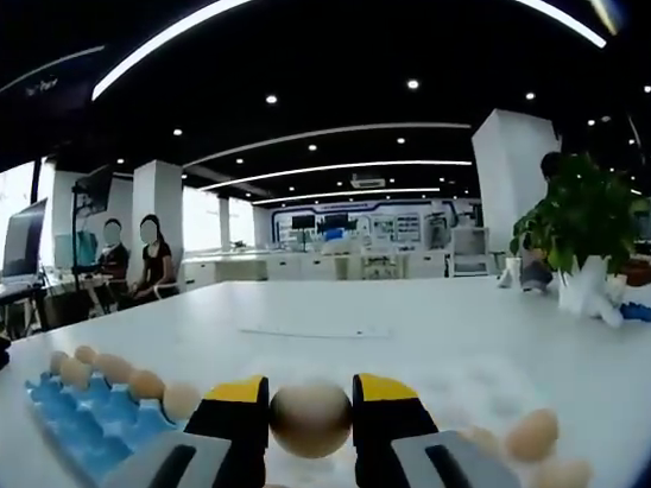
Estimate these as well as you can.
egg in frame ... Yes.
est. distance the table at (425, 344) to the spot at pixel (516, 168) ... 3.33 m.
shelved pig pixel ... No shelved pig in view.
